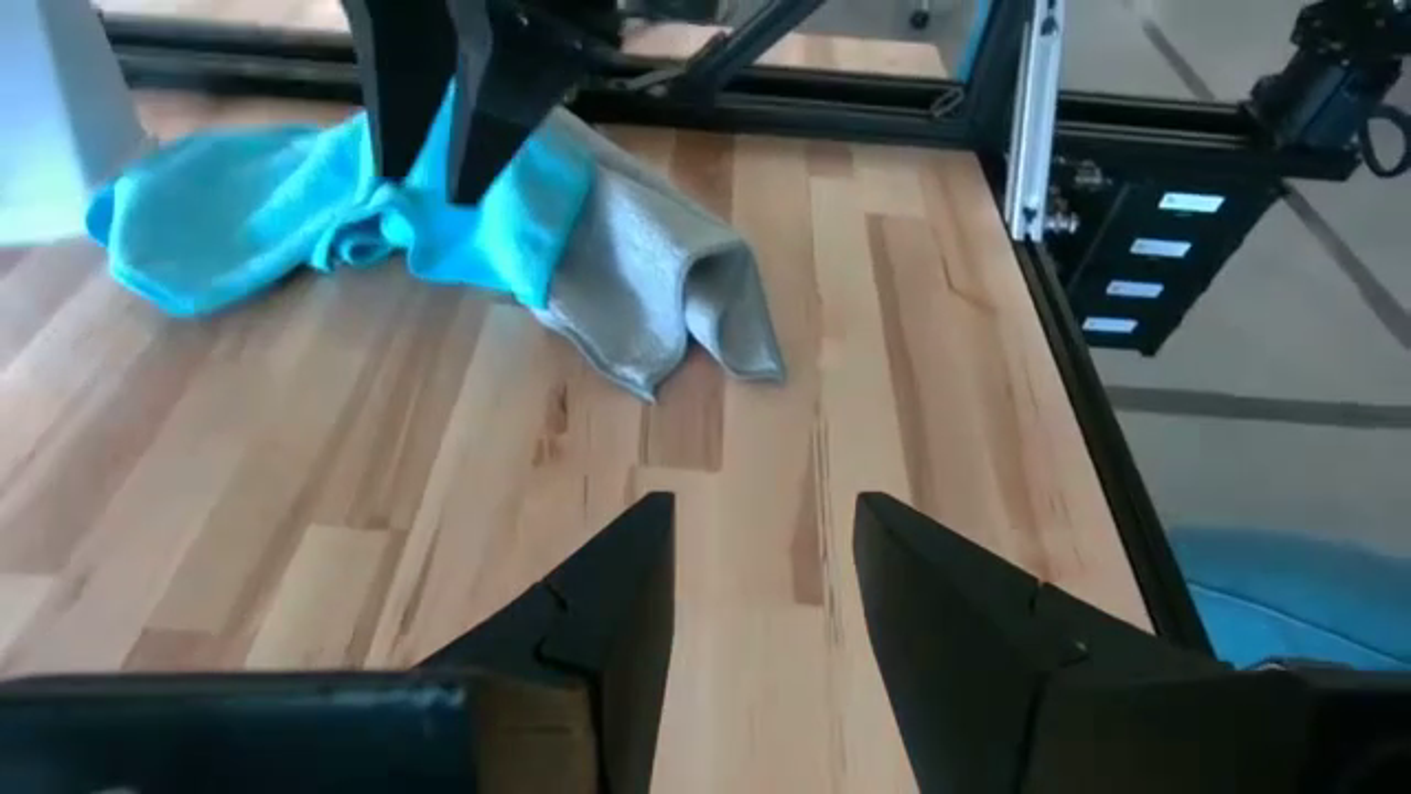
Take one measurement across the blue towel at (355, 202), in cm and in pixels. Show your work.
Physical span ~ 28.0 cm
Opposite edges: (89, 209), (584, 197)
Span in the image = sqrt((584 - 89)**2 + (209 - 197)**2) = 495 px
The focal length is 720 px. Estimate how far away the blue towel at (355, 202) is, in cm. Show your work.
Distance = focal length * physical span / span in the image = 720 * 28.0 / 495 = 40.7 cm
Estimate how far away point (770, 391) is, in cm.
37.2
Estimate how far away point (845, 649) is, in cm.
28.5
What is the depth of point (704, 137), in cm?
52.9
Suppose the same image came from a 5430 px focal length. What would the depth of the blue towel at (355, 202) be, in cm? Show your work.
Distance = focal length * physical span / span in the image = 5430 * 28.0 / 495 = 307.2 cm
